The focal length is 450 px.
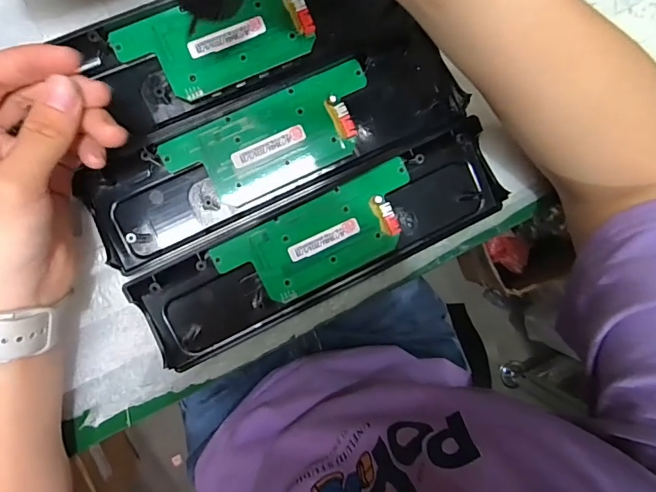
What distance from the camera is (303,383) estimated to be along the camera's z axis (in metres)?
0.43

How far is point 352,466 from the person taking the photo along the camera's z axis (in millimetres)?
304

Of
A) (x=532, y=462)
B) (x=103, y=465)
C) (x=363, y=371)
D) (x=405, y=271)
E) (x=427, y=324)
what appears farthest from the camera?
(x=103, y=465)

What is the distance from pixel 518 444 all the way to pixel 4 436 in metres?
0.27

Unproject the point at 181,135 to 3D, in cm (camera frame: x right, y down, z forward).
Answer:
(-9.2, -6.9, 27.9)

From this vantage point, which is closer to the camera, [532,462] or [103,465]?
[532,462]

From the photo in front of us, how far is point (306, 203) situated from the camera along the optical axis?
0.958 feet

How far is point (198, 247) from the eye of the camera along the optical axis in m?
0.28

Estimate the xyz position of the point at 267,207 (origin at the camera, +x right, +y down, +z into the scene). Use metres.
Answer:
(-0.040, -0.025, 0.291)

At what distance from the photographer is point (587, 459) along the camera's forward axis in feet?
0.72

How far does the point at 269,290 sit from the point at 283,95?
126 millimetres

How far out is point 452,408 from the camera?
29.6 cm

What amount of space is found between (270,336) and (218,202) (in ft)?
0.32

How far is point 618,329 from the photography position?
23.7 centimetres

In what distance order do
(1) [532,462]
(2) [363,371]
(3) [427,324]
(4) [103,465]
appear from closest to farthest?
1. (1) [532,462]
2. (2) [363,371]
3. (3) [427,324]
4. (4) [103,465]

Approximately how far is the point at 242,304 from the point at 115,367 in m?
0.09

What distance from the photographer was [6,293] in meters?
0.20

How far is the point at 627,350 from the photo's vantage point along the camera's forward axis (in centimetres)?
23.0

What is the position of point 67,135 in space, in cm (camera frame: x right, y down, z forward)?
(-12.1, -5.1, 20.6)

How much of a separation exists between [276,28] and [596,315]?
0.26 meters

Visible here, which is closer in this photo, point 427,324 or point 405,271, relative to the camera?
point 405,271

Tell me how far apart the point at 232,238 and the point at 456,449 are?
0.601 ft
